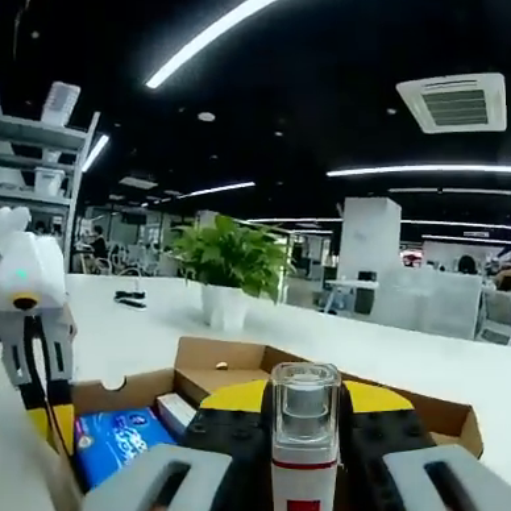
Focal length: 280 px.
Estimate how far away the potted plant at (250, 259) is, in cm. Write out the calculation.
Physical size ≈ 25.9 cm
Edges: (201, 282), (281, 245)
Size in pixels = √((281 − 201)² + (282 − 245)²) = 88 px
Depth = focal length × physical size ÷ size in pixels = 280 × 25.9 ÷ 88 = 82.4 cm
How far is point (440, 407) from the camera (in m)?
0.243
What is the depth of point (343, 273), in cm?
515.6
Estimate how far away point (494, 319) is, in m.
1.897
